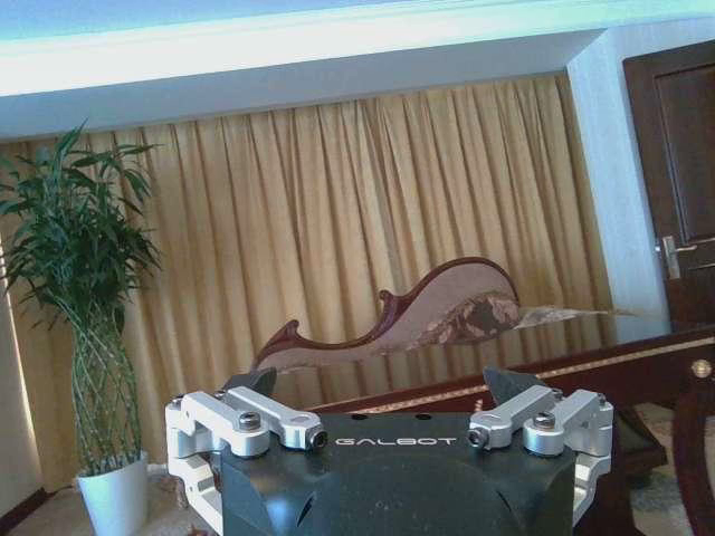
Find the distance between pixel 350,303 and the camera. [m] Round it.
3.1 m
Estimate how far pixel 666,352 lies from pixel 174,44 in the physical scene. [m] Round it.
2.5 m
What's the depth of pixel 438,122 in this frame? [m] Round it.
3.3 m
